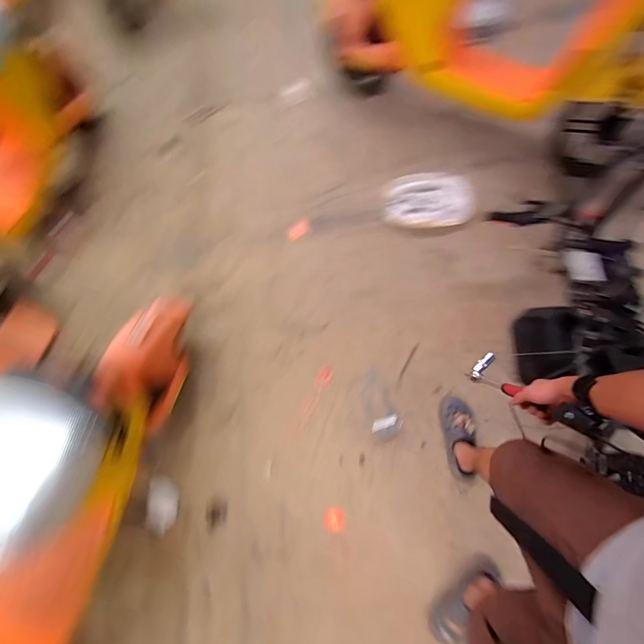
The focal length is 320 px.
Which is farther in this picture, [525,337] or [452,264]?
[452,264]

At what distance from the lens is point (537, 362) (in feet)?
3.44

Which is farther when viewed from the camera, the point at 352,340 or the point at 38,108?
the point at 38,108

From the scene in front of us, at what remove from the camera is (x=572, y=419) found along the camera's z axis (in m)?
0.52

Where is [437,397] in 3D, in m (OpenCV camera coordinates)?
(0.437, 0.284, 1.218)

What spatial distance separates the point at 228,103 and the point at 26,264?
1.37m

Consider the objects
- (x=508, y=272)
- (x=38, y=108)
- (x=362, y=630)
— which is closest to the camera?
(x=362, y=630)

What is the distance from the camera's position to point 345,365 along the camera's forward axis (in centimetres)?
128.8

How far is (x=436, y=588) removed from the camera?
1.01 metres

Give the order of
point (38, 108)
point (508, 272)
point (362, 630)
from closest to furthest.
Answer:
1. point (362, 630)
2. point (508, 272)
3. point (38, 108)

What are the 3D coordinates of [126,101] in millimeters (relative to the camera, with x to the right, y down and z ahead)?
(-1117, -1258, 1863)

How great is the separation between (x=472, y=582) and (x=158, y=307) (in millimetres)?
1351

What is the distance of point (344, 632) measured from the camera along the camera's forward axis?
102.7 cm

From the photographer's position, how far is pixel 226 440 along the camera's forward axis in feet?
3.94

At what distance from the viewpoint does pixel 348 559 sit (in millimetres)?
1096

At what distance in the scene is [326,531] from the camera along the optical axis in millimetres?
1132

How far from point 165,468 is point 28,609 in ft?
2.18

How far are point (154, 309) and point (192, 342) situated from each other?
0.578 ft

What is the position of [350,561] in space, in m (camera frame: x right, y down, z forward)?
(0.096, 0.806, 1.093)

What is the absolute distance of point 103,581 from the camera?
52.83 inches

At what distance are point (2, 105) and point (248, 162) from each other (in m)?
1.21

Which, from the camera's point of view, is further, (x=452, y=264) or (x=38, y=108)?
(x=38, y=108)

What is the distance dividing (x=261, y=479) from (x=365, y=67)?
195.6 centimetres
